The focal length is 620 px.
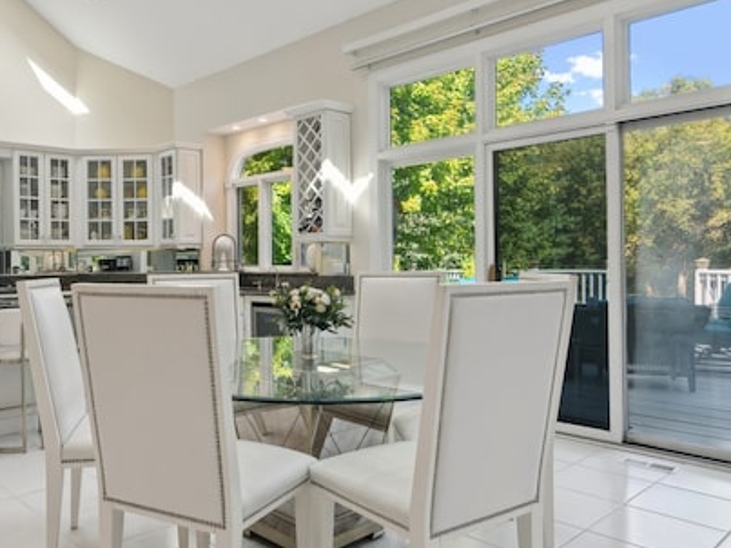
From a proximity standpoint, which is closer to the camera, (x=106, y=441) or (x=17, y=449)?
(x=106, y=441)

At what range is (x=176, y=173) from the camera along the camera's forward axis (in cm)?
641

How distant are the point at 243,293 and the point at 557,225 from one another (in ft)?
8.87

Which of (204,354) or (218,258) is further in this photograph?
(218,258)

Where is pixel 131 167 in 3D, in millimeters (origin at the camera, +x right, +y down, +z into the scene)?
(-2672, -1212, 6758)

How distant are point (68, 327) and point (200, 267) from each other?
175 inches

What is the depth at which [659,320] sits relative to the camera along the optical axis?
152 inches

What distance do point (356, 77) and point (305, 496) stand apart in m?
3.99

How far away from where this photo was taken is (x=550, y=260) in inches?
167

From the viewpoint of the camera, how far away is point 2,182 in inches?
244

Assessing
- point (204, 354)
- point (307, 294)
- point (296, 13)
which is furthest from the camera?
point (296, 13)

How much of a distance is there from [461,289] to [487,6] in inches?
134

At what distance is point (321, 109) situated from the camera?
503cm

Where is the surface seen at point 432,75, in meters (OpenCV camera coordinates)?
(0.49, -1.51, 4.79)

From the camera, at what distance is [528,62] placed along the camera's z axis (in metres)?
4.32

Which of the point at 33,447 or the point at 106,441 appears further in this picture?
the point at 33,447

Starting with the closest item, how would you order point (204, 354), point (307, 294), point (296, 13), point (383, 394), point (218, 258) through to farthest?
point (204, 354)
point (383, 394)
point (307, 294)
point (296, 13)
point (218, 258)

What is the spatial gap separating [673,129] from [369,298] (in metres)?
1.99

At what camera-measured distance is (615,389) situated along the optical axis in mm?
3966

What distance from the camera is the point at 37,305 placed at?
2073mm

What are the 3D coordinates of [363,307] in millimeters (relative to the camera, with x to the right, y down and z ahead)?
(-21, 180, 3372)

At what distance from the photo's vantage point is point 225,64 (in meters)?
6.26

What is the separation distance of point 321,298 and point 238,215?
179 inches
